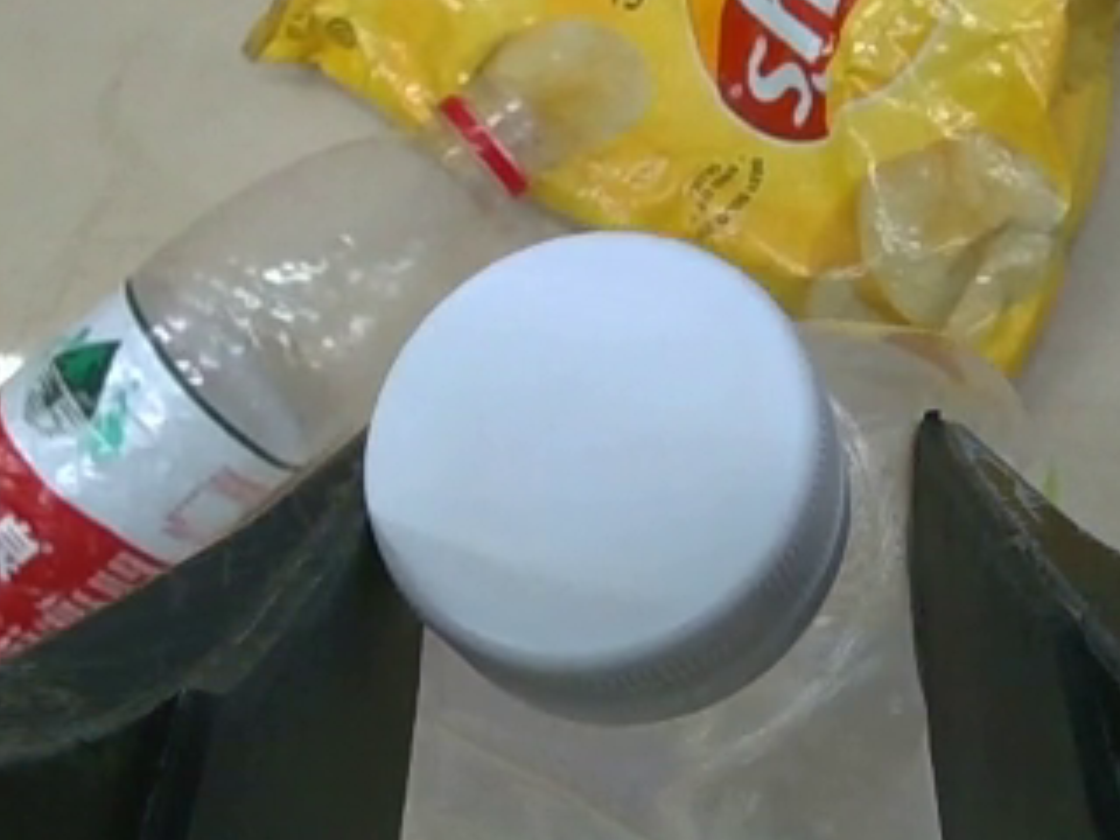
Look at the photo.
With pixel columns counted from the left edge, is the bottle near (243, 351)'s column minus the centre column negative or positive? negative
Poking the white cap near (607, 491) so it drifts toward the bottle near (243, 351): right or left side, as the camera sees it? right
